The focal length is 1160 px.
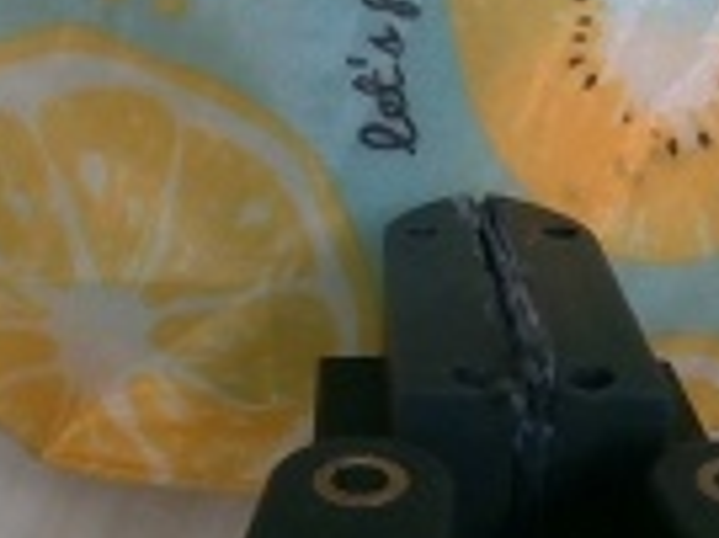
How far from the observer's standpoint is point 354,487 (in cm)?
7.6

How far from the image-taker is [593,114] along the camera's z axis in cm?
11.3

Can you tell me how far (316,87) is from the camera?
0.110 m

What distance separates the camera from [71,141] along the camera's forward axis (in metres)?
0.102

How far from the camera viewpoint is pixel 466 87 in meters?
0.110

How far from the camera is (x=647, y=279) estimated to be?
0.114 meters

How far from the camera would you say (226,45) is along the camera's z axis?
115 millimetres

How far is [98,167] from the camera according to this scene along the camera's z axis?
10.2 centimetres
